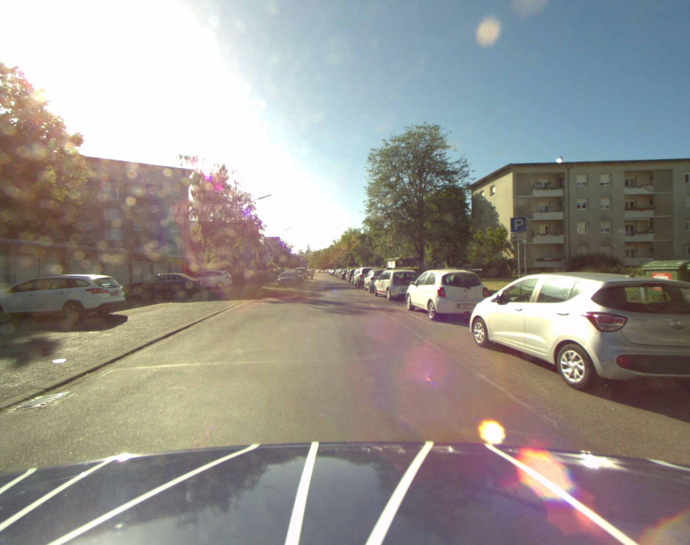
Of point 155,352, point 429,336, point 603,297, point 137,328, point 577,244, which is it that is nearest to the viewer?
point 603,297

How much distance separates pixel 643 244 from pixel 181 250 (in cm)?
5922

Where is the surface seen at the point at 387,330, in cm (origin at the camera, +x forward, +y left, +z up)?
(929, -109, -158)

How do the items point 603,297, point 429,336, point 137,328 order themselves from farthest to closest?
point 137,328, point 429,336, point 603,297

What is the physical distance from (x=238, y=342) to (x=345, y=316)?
14.8 feet

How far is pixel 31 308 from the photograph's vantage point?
33.3 feet

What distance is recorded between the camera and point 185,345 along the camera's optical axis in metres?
7.79

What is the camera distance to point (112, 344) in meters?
7.83

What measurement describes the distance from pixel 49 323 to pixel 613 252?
51768mm

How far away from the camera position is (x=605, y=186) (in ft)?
138

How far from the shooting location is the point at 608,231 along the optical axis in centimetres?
4223

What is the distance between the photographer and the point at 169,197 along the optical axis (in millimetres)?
45881

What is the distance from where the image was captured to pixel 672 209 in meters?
42.7

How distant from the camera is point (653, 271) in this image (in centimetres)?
1281

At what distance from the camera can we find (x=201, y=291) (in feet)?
62.6

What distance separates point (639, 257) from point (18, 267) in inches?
2199

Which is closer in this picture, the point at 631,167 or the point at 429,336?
the point at 429,336

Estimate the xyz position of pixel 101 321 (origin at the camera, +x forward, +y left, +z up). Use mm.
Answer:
(10753, 8297, -1677)

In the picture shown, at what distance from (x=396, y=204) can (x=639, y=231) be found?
28.1 m

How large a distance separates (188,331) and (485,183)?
46.8m

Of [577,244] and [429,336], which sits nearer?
[429,336]

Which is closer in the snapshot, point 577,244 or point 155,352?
point 155,352

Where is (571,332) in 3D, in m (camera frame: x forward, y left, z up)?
(4.60, -2.85, -0.77)
